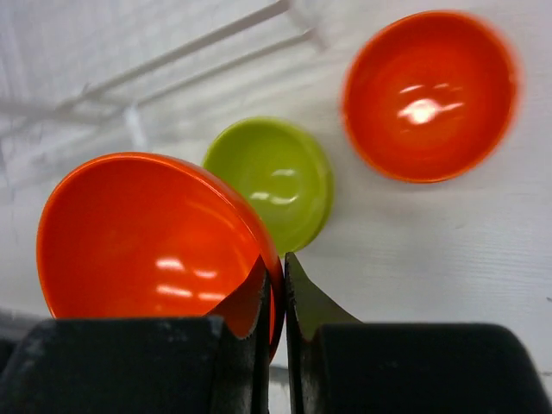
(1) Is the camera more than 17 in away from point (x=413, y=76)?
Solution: no
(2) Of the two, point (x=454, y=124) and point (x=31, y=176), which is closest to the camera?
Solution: point (x=454, y=124)
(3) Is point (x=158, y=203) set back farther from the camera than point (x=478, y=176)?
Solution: no
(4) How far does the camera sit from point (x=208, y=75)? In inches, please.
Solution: 13.3
